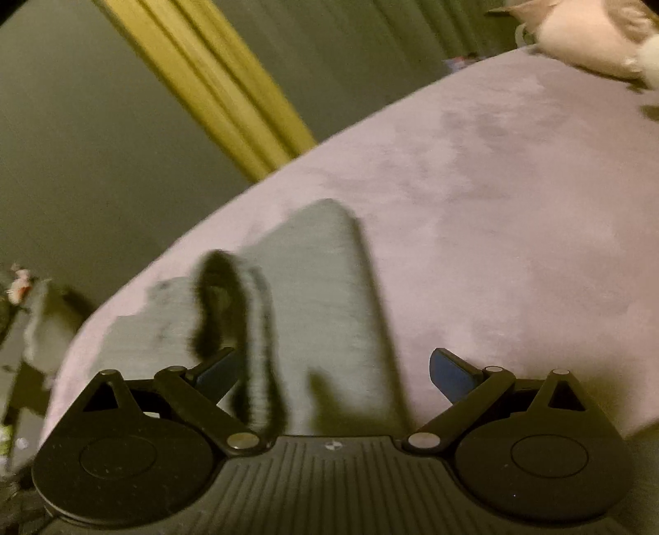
Query: Can you estimate how far the bed @ (494, 205) is from the pants @ (325, 288) (mm)?
Result: 165
Query: Tell me how far into the scene the bed @ (494, 205) sits, measured from the camera. (in mm)
Result: 239
Query: I wonder if point (351, 96) is further away from the camera than point (560, 296).
Result: Yes
Query: camera to the pants @ (325, 288) distance pls
(in mm)
Result: 225
Query: Who is nearer to the camera, point (447, 205) or point (560, 203)?
Result: point (560, 203)
Query: Camera distance of point (331, 83) (mm)?
Result: 997
